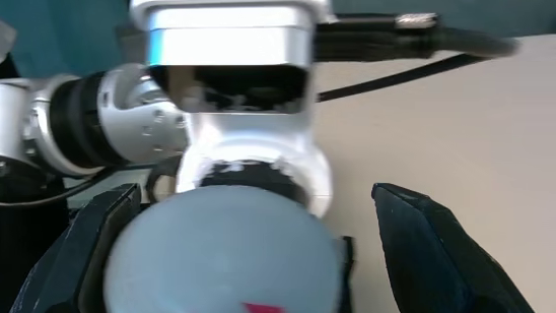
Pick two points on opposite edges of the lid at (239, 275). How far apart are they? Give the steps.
Real span ~ 5.6 cm
Edges: (106, 303), (343, 255)
Span in pixels = sqrt((343 - 106)**2 + (303 - 255)**2) = 242 px
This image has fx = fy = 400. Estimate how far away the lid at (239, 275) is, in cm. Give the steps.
Distance = focal length * real span / span in pixels = 400 * 5.6 / 242 = 9.3 cm
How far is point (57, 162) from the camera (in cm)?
24.8
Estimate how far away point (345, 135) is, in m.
0.452
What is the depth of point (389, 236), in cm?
11.4
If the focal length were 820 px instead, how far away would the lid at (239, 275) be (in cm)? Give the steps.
Distance = focal length * real span / span in pixels = 820 * 5.6 / 242 = 19.0 cm
